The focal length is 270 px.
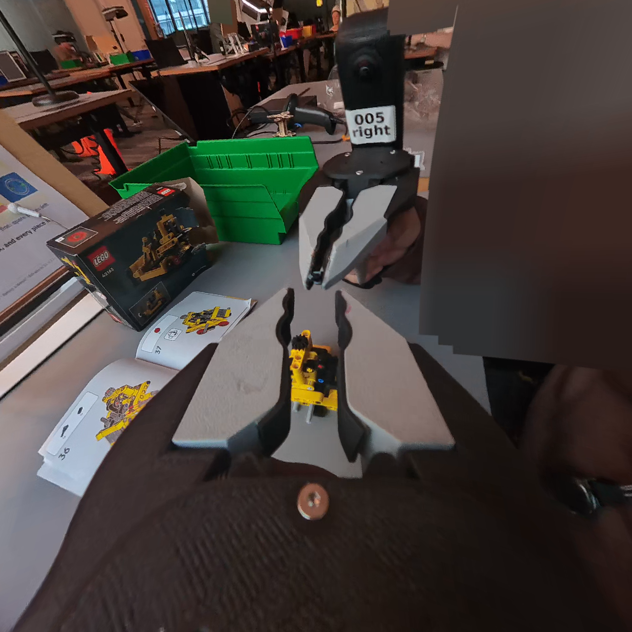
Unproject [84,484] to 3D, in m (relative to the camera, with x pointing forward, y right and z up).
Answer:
(0.215, -0.188, -0.136)

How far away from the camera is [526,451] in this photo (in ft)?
0.88

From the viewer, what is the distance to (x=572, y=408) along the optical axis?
9.52 inches

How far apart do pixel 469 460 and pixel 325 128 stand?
84.6 centimetres

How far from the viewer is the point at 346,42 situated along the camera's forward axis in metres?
0.17

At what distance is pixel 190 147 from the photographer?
55.5 cm

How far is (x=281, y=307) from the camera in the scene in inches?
4.46

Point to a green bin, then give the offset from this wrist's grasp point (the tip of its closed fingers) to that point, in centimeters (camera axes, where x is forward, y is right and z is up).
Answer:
(253, 191), offset (21.3, -8.6, 15.6)

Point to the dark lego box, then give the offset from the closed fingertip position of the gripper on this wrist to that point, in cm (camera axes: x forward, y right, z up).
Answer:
[137,253], offset (14.7, -20.2, 5.6)

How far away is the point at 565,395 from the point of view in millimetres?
254

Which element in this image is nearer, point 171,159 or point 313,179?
point 313,179

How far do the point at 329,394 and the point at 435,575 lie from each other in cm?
19.2

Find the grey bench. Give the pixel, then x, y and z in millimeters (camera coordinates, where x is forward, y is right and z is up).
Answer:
[260,266], at (404, -85, 75)

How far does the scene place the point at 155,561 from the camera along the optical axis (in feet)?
0.14

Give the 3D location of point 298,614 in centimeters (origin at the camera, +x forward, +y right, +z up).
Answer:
(3.8, -0.2, -4.3)

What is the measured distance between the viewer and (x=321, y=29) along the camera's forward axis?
14.550 ft

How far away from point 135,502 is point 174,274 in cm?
35.6

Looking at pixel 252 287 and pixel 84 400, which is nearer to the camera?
pixel 84 400

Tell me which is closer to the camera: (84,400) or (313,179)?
(313,179)

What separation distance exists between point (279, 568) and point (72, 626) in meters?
0.03

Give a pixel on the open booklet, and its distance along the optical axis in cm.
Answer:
(191, 321), 32.2 cm
